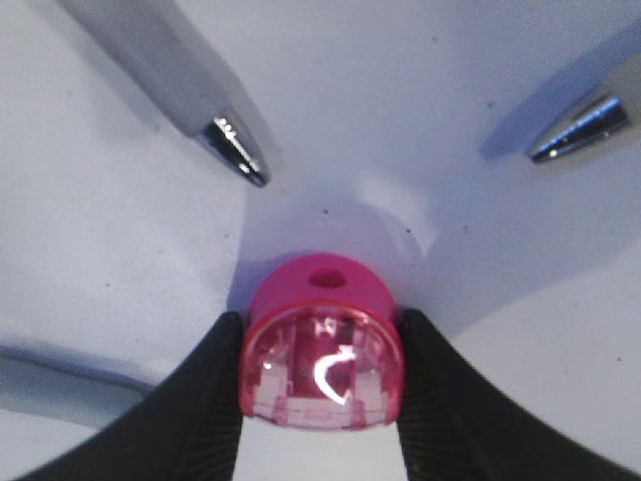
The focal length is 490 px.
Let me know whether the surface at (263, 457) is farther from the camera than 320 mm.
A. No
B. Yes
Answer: A
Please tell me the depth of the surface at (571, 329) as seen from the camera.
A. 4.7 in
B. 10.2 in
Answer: A
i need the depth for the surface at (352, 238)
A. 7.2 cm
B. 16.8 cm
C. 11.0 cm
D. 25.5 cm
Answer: C
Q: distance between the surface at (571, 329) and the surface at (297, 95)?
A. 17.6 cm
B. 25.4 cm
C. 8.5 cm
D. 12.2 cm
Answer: C
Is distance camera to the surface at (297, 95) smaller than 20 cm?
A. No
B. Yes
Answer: B
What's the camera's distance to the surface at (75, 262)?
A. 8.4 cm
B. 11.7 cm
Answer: B
